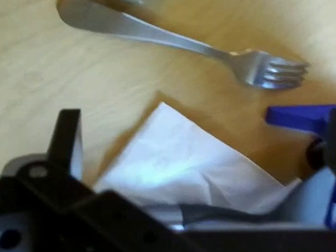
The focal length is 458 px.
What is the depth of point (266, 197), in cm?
41.8
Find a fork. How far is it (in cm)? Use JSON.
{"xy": [173, 39], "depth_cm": 35.2}
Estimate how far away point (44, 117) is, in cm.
37.0
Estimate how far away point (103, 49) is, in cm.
35.4
